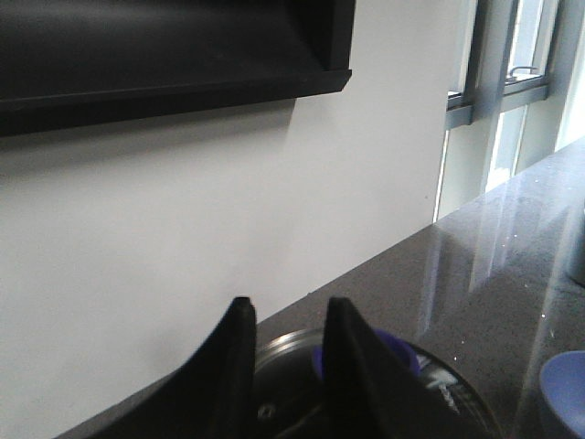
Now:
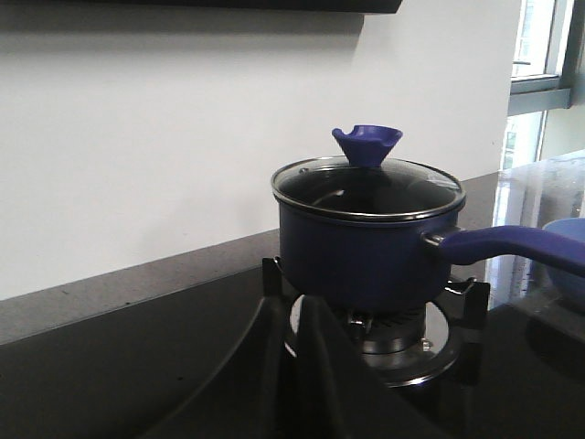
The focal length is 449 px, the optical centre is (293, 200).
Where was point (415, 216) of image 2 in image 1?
out of view
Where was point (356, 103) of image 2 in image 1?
[291, 186]
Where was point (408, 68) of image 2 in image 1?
[346, 135]
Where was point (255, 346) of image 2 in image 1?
on the gripper
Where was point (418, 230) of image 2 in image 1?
out of view
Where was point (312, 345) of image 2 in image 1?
on the gripper
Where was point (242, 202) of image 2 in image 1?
[151, 341]
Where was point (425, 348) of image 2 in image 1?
out of view
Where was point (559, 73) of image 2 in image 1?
[459, 89]
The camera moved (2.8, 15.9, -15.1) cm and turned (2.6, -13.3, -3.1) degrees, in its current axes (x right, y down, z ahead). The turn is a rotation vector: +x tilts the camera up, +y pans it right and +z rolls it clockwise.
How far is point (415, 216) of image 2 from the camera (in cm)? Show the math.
Same point in image 1: out of view, so can't triangulate
Depth ≈ 32.6 cm
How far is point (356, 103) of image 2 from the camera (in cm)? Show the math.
Same point in image 1: (291, 186)
Lens distortion: small
Without the rotation = (291, 186) rotated by (-2.6, 13.3, 3.1) degrees = (397, 209)
Disparity in y = 209 - 103 = 106 px
Pixels from centre = 209 - 200 = 9 px
Depth = (focal length · move down - pixels from centre · move ahead) / disparity = (449 · 15.9 - 9 · (-15.1)) / 106 = (7139.1 - (-135.9)) / 106 = 7275 / 106 = 68.6 cm
